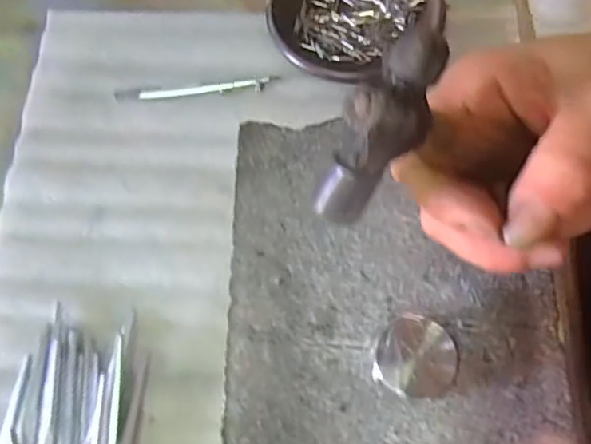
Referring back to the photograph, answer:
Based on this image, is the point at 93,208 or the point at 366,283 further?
the point at 93,208

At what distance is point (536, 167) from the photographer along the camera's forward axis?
0.601 ft

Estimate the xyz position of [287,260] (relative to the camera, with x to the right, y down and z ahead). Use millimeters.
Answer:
(-4, 19, 276)

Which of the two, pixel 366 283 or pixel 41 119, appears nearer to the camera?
pixel 366 283

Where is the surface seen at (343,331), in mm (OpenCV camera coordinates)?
(22, 49, 262)

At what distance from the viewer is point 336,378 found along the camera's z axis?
254 millimetres

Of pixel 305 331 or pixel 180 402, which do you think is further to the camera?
pixel 180 402

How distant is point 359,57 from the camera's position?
1.233ft

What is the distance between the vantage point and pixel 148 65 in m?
0.391

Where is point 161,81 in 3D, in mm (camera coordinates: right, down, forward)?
(-89, -94, 386)

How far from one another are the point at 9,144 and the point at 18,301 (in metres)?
0.107

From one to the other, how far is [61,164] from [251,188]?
14.6 cm

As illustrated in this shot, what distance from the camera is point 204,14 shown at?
0.398m

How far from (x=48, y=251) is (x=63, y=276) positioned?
2.0cm

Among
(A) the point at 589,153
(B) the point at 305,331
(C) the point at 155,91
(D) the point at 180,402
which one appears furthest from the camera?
(C) the point at 155,91

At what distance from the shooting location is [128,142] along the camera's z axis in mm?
370

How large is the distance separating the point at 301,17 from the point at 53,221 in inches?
8.21

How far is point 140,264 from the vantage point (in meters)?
0.337

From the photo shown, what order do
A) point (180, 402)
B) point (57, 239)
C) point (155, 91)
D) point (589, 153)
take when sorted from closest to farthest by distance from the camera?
point (589, 153) < point (180, 402) < point (57, 239) < point (155, 91)

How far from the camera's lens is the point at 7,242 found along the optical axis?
343 millimetres

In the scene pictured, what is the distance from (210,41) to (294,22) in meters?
0.059

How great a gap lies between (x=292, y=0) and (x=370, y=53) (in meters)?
0.070

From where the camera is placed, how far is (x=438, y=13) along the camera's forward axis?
37.5 cm
